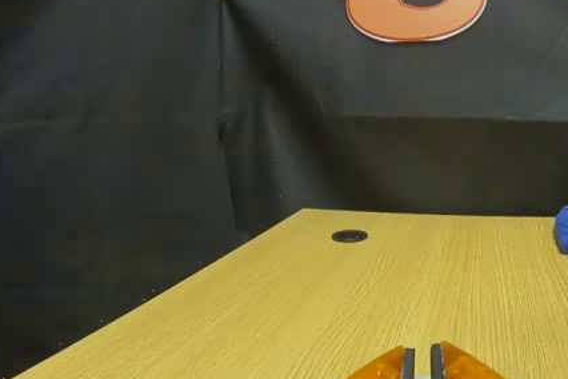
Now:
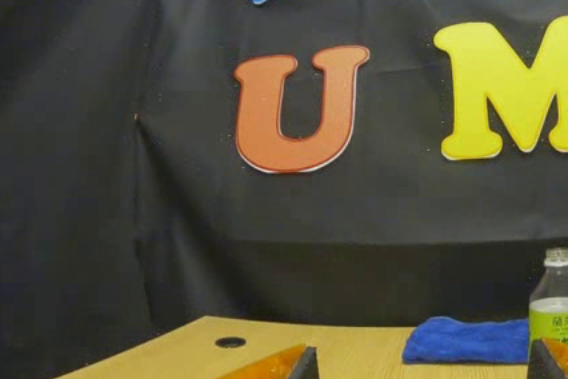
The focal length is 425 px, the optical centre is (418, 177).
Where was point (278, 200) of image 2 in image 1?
[397, 71]
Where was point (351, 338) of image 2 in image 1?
[485, 227]
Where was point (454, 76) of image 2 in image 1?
out of view
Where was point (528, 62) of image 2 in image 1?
out of view
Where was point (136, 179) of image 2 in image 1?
[221, 58]
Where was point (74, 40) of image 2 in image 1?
out of view
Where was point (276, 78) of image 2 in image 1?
out of view
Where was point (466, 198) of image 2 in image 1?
out of view
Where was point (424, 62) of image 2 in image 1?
out of view
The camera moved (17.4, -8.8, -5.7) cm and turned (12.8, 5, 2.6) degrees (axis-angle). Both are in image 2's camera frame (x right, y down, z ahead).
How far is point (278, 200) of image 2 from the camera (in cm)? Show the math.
Match in image 1: (397, 71)
Lens distortion: too large to triangulate
Depth by eye ≈ 81.6 cm
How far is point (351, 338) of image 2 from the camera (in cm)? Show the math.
Match in image 1: (485, 227)
Lens distortion: too large to triangulate
Depth by eye ≈ 68.6 cm
